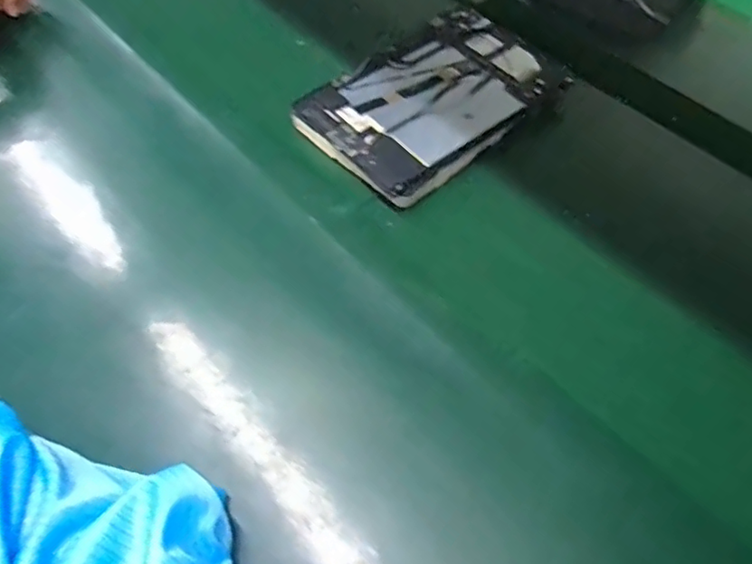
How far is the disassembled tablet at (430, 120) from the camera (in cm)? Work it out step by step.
Edges: (336, 163), (519, 38)
Physical size: about 21.7 cm
Apparent size = sqrt((519 - 336)^2 + (163 - 38)^2) = 222 px
Focal length: about 560 px
Depth = focal length * physical size / apparent size = 560 * 21.7 / 222 = 54.7 cm
